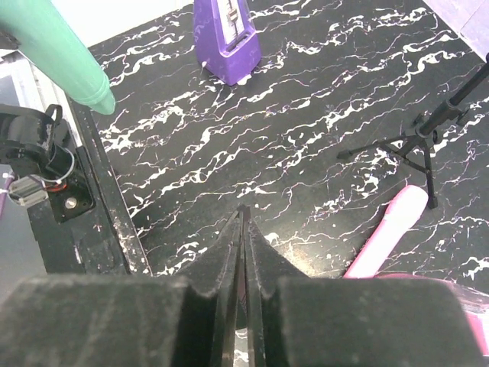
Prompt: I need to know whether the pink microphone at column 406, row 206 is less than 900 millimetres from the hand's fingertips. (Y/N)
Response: Y.

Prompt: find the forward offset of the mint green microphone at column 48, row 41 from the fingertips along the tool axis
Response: Around 8.3 centimetres forward.

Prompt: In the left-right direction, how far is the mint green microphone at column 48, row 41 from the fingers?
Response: It comes to 10.6 centimetres left.

